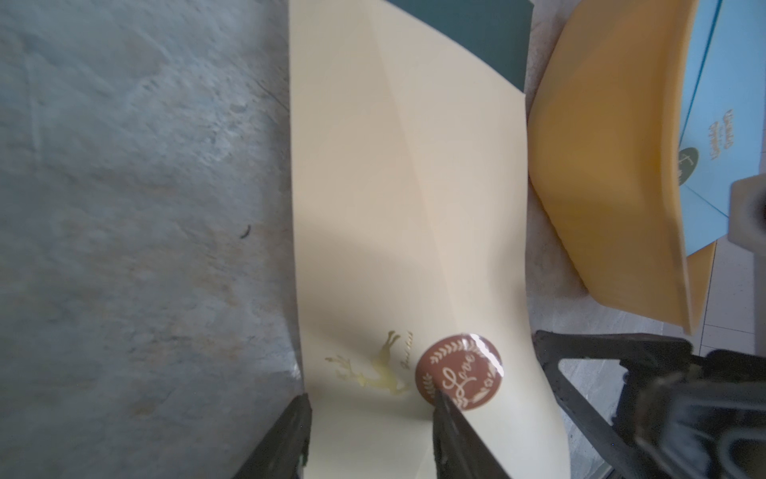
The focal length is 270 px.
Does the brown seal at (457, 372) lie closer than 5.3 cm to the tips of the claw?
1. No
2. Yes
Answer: 2
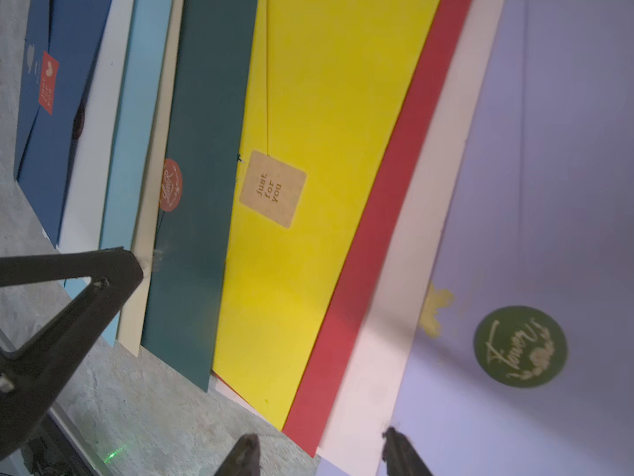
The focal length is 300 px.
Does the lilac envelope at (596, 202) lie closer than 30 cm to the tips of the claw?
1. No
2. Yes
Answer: 2
